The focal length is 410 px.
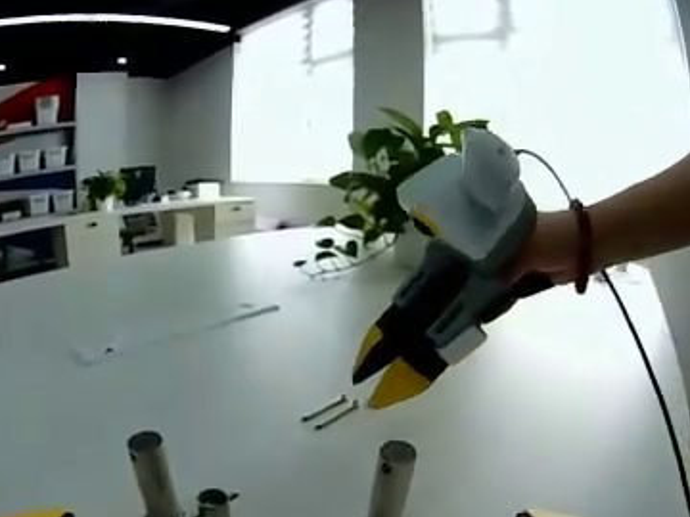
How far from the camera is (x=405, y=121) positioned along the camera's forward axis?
86.0 centimetres

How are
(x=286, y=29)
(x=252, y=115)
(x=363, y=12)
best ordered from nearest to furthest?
1. (x=363, y=12)
2. (x=286, y=29)
3. (x=252, y=115)

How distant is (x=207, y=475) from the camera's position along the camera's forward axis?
0.23 m

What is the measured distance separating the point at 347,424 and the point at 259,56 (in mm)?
4428

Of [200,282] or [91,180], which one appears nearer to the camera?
[200,282]

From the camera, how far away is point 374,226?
0.83 m

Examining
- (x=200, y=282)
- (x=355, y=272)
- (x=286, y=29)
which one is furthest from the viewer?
(x=286, y=29)

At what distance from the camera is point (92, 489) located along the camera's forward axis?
198 mm

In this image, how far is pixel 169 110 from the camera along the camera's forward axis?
17.279 ft

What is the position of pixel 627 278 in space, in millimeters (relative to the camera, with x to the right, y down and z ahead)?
(996, 11, 1172)

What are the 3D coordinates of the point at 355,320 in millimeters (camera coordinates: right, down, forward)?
(15, 86, 562)

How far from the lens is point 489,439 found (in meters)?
0.30

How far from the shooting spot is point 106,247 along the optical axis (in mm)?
2603

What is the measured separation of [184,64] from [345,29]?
289.7 cm

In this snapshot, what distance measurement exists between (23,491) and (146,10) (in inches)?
189.60

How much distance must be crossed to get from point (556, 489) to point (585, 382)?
0.22 m

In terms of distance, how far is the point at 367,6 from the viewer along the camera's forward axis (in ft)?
9.35

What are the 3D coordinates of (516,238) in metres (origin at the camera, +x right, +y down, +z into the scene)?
(0.111, -0.017, 0.246)

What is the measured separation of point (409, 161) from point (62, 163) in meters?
5.09

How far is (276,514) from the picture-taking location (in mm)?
207

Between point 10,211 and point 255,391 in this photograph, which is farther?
point 10,211

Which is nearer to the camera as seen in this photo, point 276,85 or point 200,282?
point 200,282

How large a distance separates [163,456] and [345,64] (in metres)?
3.52
